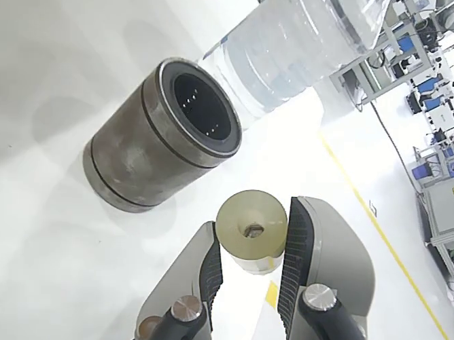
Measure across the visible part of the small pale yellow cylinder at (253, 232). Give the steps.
Physical size: about 2.5 cm
Opposite edges: (215, 232), (287, 232)
Size in pixels = 287 - 215 = 72 px
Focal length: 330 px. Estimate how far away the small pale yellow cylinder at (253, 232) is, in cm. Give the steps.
Depth = focal length * physical size / size in pixels = 330 * 2.5 / 72 = 11.5 cm
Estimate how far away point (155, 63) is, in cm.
24.3
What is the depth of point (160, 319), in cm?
8.6
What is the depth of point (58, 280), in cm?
14.2
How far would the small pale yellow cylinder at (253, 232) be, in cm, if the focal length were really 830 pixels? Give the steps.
Depth = focal length * physical size / size in pixels = 830 * 2.5 / 72 = 28.8 cm
